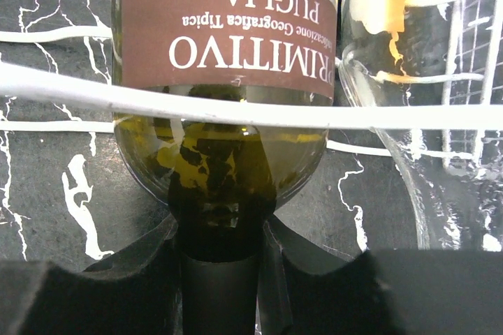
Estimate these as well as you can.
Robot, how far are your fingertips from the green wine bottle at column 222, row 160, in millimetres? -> about 67 mm
